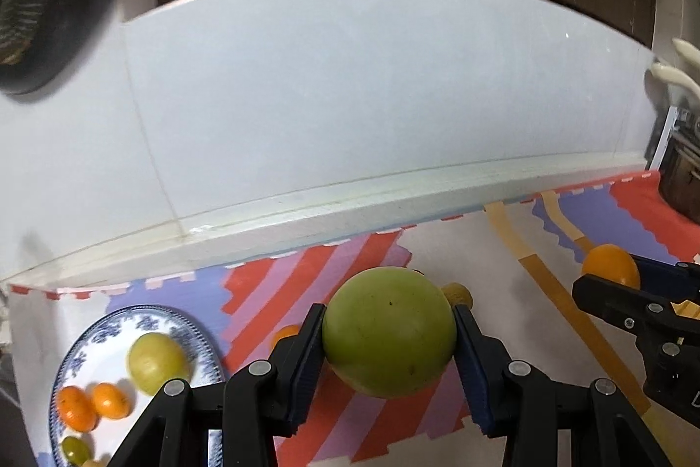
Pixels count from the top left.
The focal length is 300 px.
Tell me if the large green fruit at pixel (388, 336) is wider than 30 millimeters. Yes
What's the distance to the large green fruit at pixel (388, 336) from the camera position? 89 millimeters
